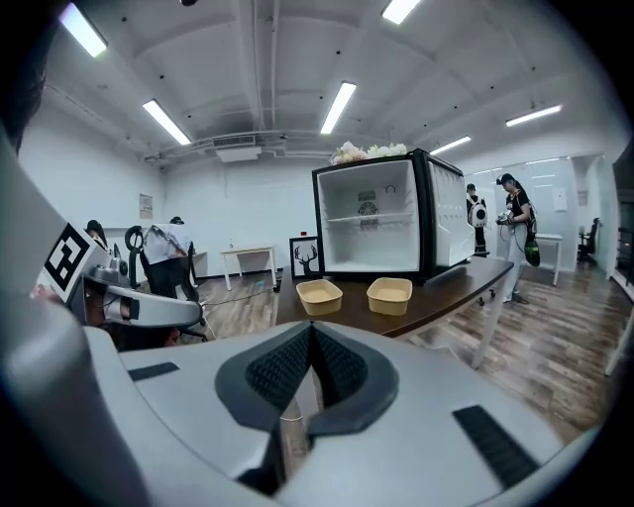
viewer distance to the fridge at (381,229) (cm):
73.1
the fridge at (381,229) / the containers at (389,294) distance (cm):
38.5
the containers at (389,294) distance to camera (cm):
45.7
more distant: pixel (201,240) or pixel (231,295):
pixel (201,240)
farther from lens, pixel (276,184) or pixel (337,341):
pixel (276,184)
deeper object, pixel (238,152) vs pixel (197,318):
pixel (238,152)
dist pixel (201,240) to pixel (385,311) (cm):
419.1
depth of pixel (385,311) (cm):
35.4
